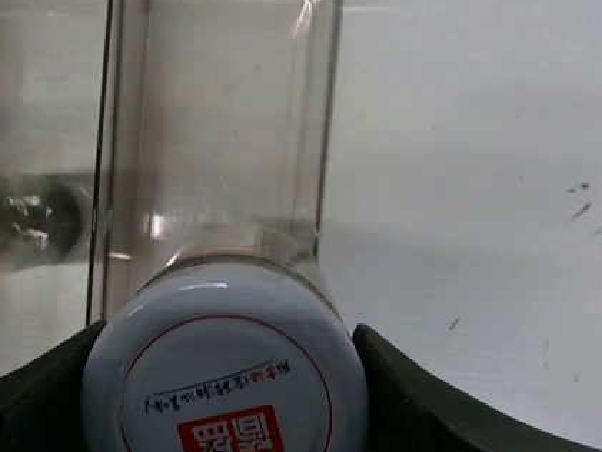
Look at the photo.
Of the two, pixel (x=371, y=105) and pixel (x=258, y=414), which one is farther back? Pixel (x=371, y=105).
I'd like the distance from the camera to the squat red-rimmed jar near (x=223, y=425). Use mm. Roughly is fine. ~109 millimetres.
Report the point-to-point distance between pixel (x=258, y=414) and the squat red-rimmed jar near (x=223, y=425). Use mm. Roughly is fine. ~7 millimetres.
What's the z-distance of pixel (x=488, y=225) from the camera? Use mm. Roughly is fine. ~276 millimetres.
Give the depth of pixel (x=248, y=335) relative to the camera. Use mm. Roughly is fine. ~107 millimetres.
